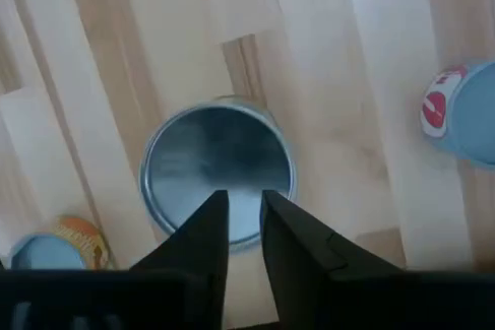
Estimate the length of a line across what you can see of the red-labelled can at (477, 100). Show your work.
Actual span ≈ 5.8 cm
Edge pixels: (477, 64), (477, 164)
Span in the image = 164 - 64 = 100 px
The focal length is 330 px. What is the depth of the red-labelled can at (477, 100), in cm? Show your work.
Distance = focal length · actual span / span in the image = 330 · 5.8 / 100 = 19.1 cm
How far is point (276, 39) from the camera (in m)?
0.22
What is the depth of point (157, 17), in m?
0.23
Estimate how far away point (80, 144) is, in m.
0.26
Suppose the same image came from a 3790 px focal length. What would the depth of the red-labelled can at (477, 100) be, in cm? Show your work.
Distance = focal length · actual span / span in the image = 3790 · 5.8 / 100 = 219.8 cm
